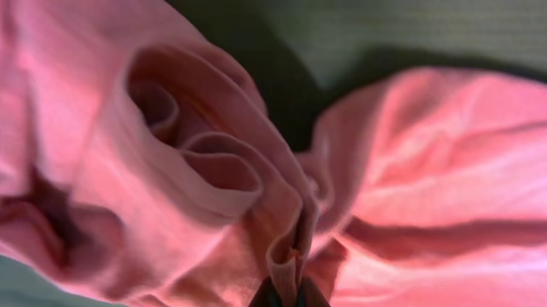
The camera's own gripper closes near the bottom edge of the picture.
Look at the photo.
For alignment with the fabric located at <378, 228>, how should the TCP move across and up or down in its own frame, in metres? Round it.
Right by 0.05 metres, down by 0.04 metres
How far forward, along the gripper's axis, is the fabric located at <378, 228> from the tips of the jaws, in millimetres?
89 millimetres
